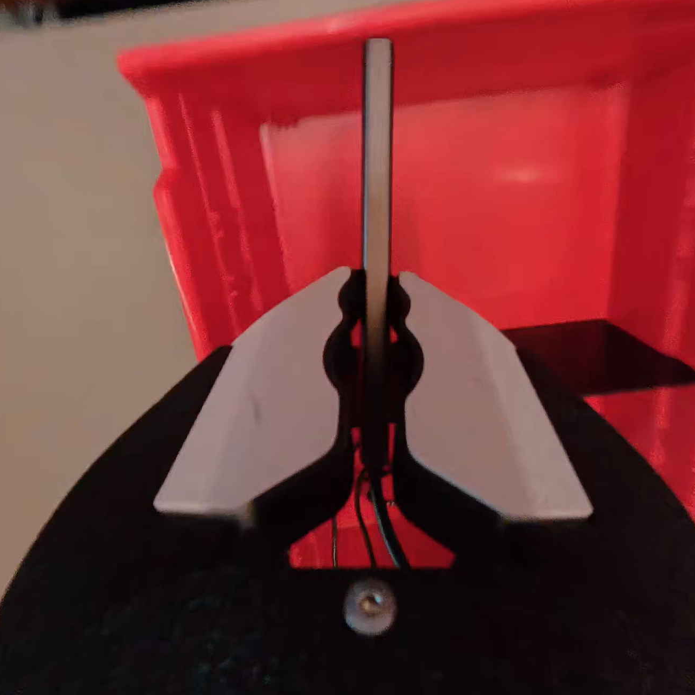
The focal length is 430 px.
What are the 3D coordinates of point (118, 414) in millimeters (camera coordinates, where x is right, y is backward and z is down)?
(-141, -281, 40)

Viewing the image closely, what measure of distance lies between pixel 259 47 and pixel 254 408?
94mm

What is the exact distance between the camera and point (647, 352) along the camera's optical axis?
20.9 cm

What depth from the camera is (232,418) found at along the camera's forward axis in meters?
0.08

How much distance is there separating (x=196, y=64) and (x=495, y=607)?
5.31 inches

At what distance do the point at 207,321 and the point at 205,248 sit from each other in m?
0.03

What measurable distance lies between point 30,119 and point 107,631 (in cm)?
24.8

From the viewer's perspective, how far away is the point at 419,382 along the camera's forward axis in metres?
0.09

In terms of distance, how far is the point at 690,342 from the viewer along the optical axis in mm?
188

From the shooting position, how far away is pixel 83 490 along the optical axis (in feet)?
0.23

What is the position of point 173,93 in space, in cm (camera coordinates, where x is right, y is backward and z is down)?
(-5.1, -12.5, -7.6)

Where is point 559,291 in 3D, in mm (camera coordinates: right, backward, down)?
(124, -242, -33)

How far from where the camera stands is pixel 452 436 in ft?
0.24

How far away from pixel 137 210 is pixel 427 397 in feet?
0.69

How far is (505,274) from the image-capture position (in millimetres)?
238

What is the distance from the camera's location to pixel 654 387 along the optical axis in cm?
18.1

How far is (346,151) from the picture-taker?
0.691ft
